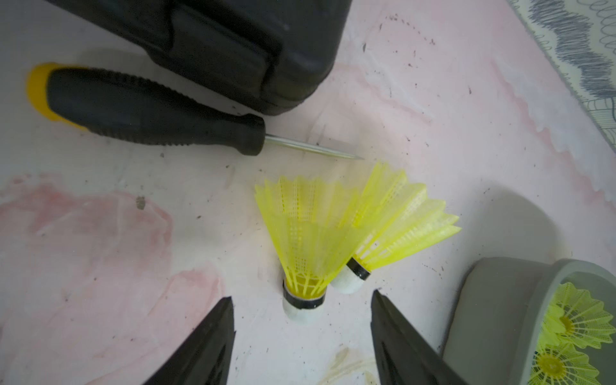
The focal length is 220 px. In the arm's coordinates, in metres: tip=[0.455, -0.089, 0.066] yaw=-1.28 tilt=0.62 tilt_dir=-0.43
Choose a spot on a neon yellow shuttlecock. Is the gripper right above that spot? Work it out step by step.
Neon yellow shuttlecock: at (557, 372)
Spot straight below the gripper: (283, 284)
Offset right in the image: about 0.345 m
Offset up in the image: about -0.162 m
Image right, in the arm's axes = (cos(yaw), sin(yaw)) = (cos(-1.28), sin(-1.28)) = (0.287, -0.958)
Image up, in the arm's axes = (-sin(yaw), cos(yaw)) = (0.958, 0.287)
Move = offset right * image right + offset up * image up = 0.345 * (0.287, -0.958) + (-0.162) * (0.958, 0.287) = (-0.056, -0.377) m
Target = tip + move = (0.455, -0.089) + (-0.056, -0.377) = (0.399, -0.466) m
Distance to move = sqrt((-0.056)^2 + (-0.377)^2) = 0.381 m
Lined up (within 0.02 m)? 0.381 >= 0.02, so no
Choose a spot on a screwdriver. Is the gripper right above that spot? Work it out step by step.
Screwdriver: at (120, 106)
Spot straight below the gripper: (283, 284)
Offset right in the image: about -0.068 m
Offset up in the image: about 0.081 m
Image right, in the arm's axes = (cos(yaw), sin(yaw)) = (cos(-1.28), sin(-1.28)) = (0.287, -0.958)
Image up, in the arm's axes = (-sin(yaw), cos(yaw)) = (0.958, 0.287)
Move = offset right * image right + offset up * image up = -0.068 * (0.287, -0.958) + 0.081 * (0.958, 0.287) = (0.058, 0.088) m
Target = tip + move = (0.455, -0.089) + (0.058, 0.088) = (0.513, -0.001) m
Distance to move = sqrt(0.058^2 + 0.088^2) = 0.105 m
Lined up (within 0.02 m)? 0.105 >= 0.02, so no
